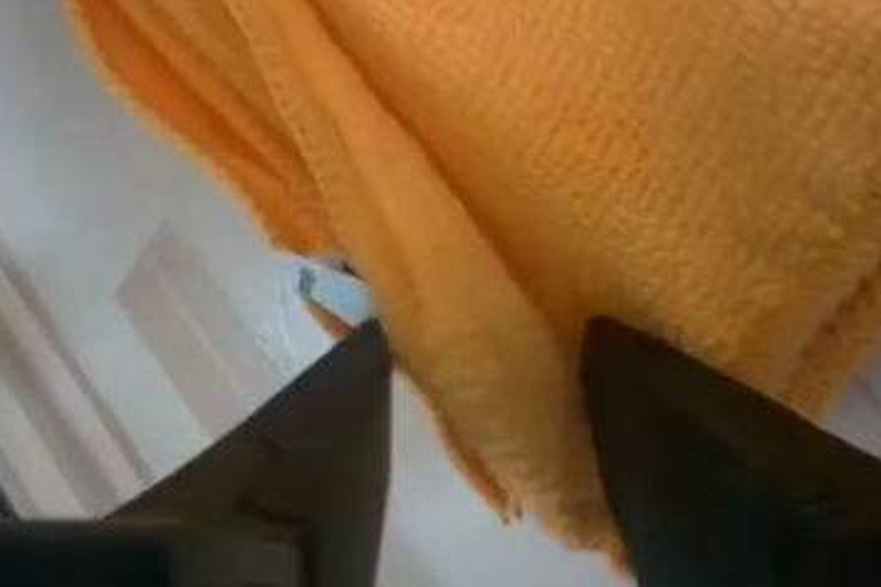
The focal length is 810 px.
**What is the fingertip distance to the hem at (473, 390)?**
It measures 9mm.

